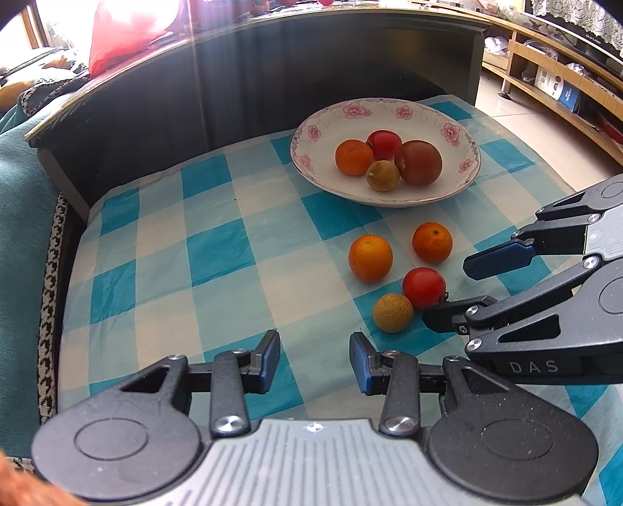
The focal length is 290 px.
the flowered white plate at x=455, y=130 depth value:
0.251 m
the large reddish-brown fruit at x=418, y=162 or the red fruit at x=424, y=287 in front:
the red fruit
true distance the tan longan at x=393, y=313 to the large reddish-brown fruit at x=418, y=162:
0.130 m
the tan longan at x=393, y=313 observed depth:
0.172 m
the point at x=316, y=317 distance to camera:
0.195 m
